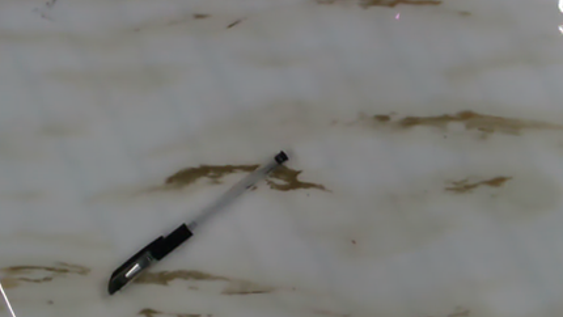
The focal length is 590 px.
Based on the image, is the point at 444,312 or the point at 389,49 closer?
the point at 444,312

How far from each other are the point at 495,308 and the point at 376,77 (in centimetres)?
17.7

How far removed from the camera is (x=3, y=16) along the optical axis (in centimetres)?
42.7

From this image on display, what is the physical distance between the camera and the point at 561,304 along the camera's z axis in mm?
396

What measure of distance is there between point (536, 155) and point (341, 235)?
14.6 centimetres

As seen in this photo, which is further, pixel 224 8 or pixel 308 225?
pixel 224 8

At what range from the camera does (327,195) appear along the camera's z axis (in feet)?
1.336

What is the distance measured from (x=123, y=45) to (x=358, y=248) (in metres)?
0.218

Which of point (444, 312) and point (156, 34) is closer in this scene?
point (444, 312)

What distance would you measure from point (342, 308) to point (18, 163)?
9.57 inches

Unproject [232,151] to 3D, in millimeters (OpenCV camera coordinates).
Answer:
(-34, -5, 412)

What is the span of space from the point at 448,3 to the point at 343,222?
0.175 meters

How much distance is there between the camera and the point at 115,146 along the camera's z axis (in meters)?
0.411

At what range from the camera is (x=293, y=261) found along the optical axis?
1.307ft

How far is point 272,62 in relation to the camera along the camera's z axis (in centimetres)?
42.4

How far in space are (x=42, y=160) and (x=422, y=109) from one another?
0.874 ft

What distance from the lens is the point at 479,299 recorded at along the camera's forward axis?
15.58 inches

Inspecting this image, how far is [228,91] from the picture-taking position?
0.420m

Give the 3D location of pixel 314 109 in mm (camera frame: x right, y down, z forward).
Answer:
(23, -34, 418)

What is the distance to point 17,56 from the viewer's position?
16.58 inches

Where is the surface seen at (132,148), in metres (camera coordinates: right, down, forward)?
(-0.103, -0.007, 0.411)
